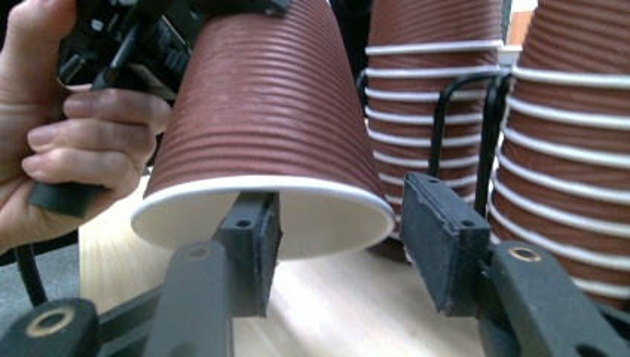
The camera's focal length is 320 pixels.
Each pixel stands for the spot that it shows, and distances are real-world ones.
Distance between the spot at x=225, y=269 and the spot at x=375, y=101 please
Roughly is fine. ~186 millimeters
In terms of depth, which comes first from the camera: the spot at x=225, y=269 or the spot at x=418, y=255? It's the spot at x=225, y=269.
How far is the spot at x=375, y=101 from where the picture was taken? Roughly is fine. Roughly 223 millimeters.
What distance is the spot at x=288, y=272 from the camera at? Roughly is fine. That's 229 millimeters.
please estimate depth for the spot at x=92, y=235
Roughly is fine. The depth is 290 millimeters.
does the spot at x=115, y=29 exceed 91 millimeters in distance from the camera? Yes.
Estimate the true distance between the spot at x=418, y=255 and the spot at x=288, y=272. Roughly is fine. Roughly 150 millimeters in a straight line.
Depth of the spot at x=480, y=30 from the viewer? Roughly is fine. 184 millimeters from the camera.
